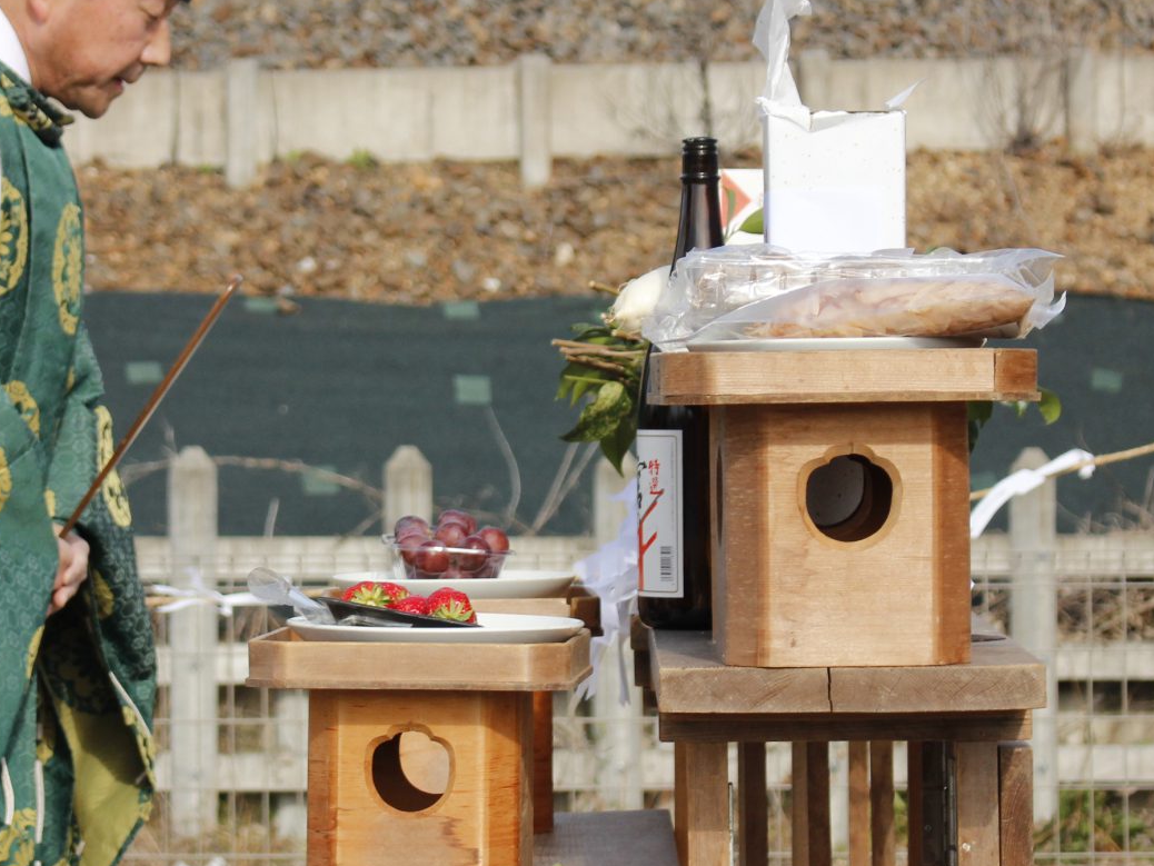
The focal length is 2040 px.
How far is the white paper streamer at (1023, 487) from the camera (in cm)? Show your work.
Edge pixels: (969, 526), (1095, 457)
Physical span ≈ 23.3 cm
Span in the image = √((1095 - 969)² + (526 - 457)²) = 144 px
Depth = focal length · physical span / span in the image = 2040 · 23.3 / 144 = 330.1 cm
